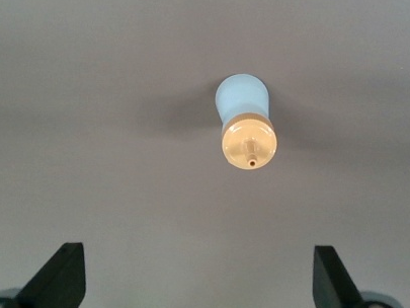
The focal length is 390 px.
What's the image-vertical offset of the sauce bottle seen at (244, 126) from the gripper's line in the wrist camera (cm)?
Move 2.2 centimeters up.
How far forward, along the gripper's axis, is the sauce bottle seen at (244, 126) from the tips of the jaws (cm)?
I'd say 21.3 centimeters.
I'm aiming for the sauce bottle seen at (244, 126): left or right from here?
I'd say right.
